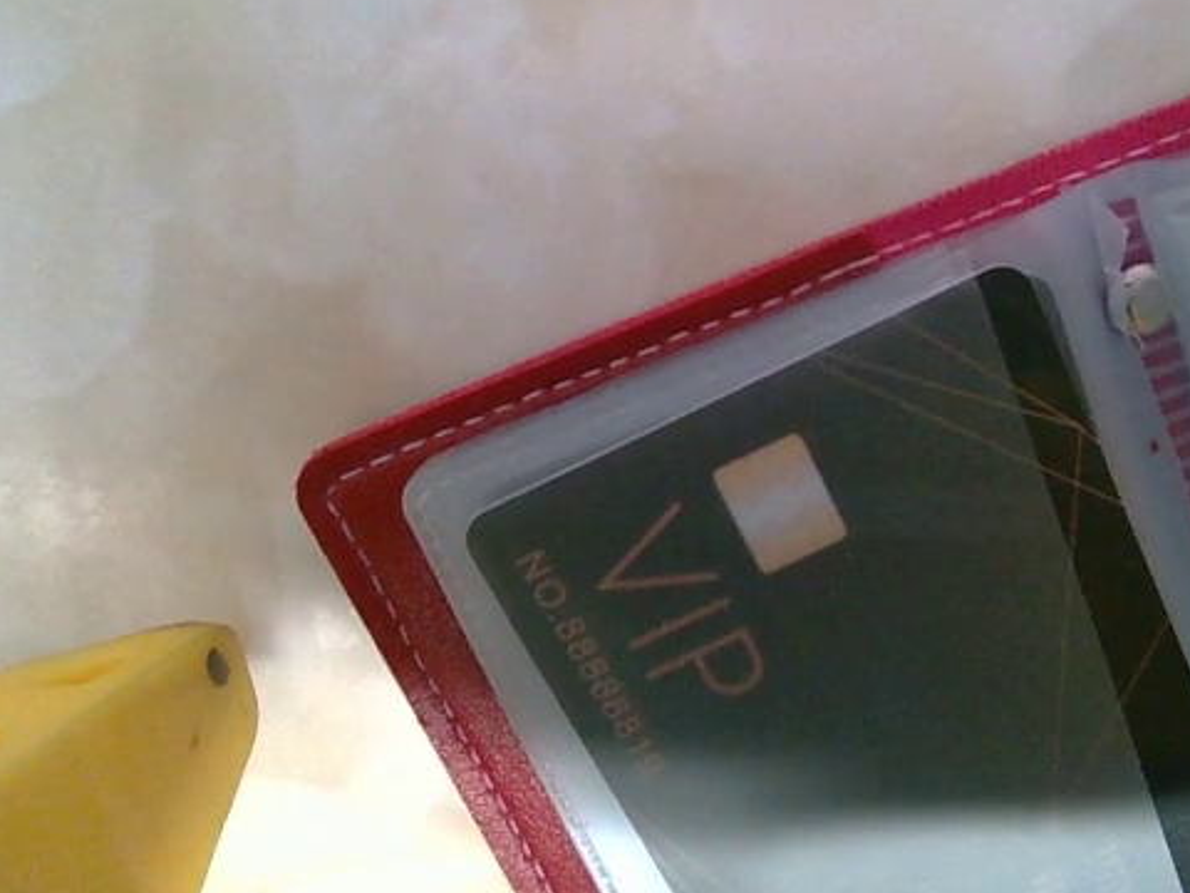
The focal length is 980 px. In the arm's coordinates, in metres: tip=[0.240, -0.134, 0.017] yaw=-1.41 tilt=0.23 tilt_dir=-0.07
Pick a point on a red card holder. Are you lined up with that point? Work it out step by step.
Red card holder: pixel (420, 591)
Going straight down, the gripper lands at: (736, 681)
Offset right in the picture ≈ -0.030 m
Offset up in the picture ≈ 0.009 m
Picture right, in the arm's axes = (cos(yaw), sin(yaw)) = (cos(-1.41), sin(-1.41)) = (0.160, -0.987)
Picture up, in the arm's axes = (-sin(yaw), cos(yaw)) = (0.987, 0.160)
Move = offset right × picture right + offset up × picture up = -0.030 × (0.160, -0.987) + 0.009 × (0.987, 0.160) = (0.004, 0.031) m
New position = tip + move = (0.240, -0.134) + (0.004, 0.031) = (0.244, -0.103) m
Length of the move = √(0.004² + 0.031²) = 0.031 m
Lined up (within 0.02 m)? 0.031 ≥ 0.02, so no
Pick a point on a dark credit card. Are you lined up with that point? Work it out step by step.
Dark credit card: pixel (816, 591)
Going straight down, the gripper lands at: (736, 681)
Offset right in the picture ≈ 0.007 m
Offset up in the picture ≈ 0.011 m
Picture right, in the arm's axes = (cos(yaw), sin(yaw)) = (cos(-1.41), sin(-1.41)) = (0.160, -0.987)
Picture up, in the arm's axes = (-sin(yaw), cos(yaw)) = (0.987, 0.160)
Move = offset right × picture right + offset up × picture up = 0.007 × (0.160, -0.987) + 0.011 × (0.987, 0.160) = (0.012, -0.005) m
New position = tip + move = (0.240, -0.134) + (0.012, -0.005) = (0.252, -0.139) m
Length of the move = √(0.012² + (-0.005)²) = 0.013 m
Lined up (within 0.02 m)? 0.013 < 0.02, so yes
